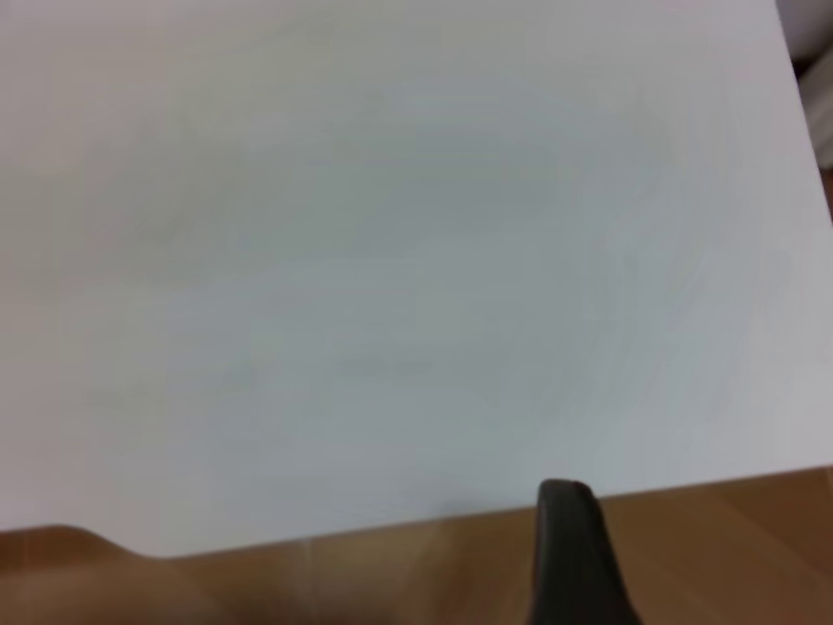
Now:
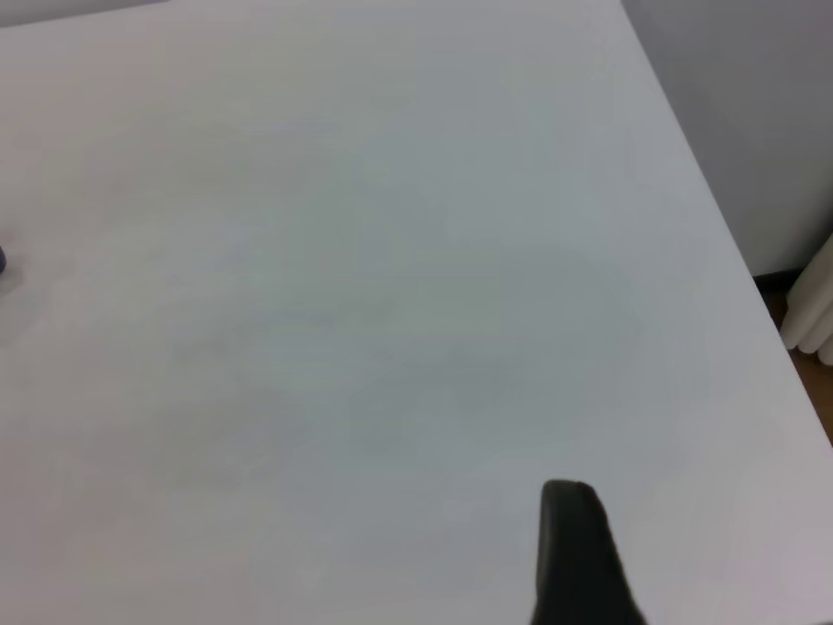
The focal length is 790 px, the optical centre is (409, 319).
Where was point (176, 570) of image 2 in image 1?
[159, 372]
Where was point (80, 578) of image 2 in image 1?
[56, 373]
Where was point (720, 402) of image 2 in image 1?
[752, 234]
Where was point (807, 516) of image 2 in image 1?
[821, 361]
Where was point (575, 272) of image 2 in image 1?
[616, 70]
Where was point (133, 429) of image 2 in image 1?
[107, 216]
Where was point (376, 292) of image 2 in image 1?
[385, 76]
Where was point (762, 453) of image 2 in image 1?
[786, 292]
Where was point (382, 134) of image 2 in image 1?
out of view
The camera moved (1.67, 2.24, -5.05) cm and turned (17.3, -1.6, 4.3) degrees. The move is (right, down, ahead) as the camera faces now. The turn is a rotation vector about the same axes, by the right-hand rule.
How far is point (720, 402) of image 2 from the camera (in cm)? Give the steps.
Match in image 1: (752, 234)
Lens distortion: small
Corrected for the turn = (752, 234) rotated by (-17.3, 1.6, -4.3) degrees = (783, 448)
Disparity in x = 783 - 720 = 63 px
Pixels from centre = 783 - 409 = 374 px
Depth = (focal length · move right - pixels from centre · move ahead) / disparity = (790 · 1.67 - 374 · (-5.05)) / 63 = (1319.3 - (-1888.7)) / 63 = 3208 / 63 = 50.9 cm
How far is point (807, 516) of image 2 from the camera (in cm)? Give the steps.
Match in image 1: (821, 361)
Lens distortion: small
Corrected for the turn = (821, 361) rotated by (-17.3, 1.6, -4.3) degrees = (887, 579)
Disparity in x = 887 - 807 = 80 px
Pixels from centre = 887 - 409 = 478 px
Depth = (focal length · move right - pixels from centre · move ahead) / disparity = (790 · 1.67 - 478 · (-5.05)) / 80 = (1319.3 - (-2413.9)) / 80 = 3733.2 / 80 = 46.7 cm
